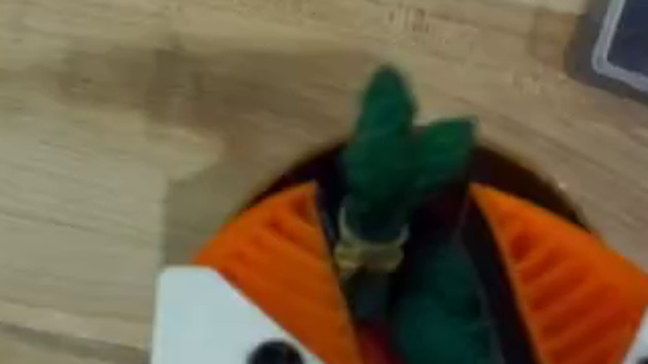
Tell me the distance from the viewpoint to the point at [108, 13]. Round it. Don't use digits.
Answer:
thirty-two centimetres
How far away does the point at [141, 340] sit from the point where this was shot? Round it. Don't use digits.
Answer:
thirty-one centimetres
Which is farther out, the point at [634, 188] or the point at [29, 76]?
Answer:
the point at [634, 188]
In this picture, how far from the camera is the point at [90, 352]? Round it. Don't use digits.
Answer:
thirty-one centimetres
